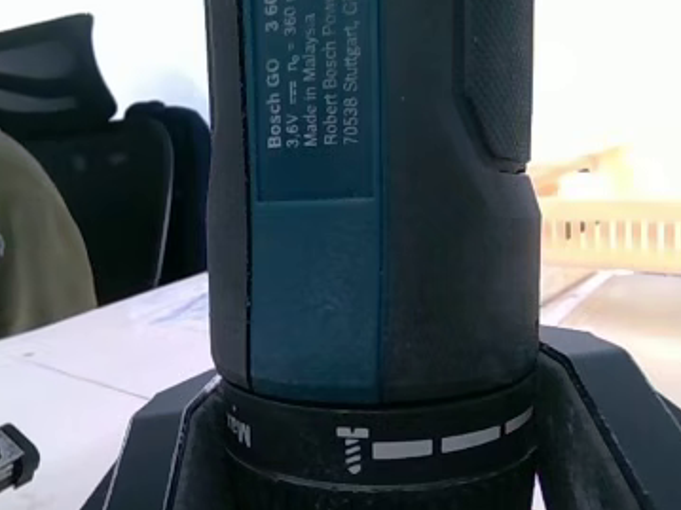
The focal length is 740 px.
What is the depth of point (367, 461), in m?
0.073
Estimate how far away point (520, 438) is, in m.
0.080
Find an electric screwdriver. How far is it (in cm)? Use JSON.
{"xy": [372, 215], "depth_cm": 7.0}
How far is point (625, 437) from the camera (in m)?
0.067
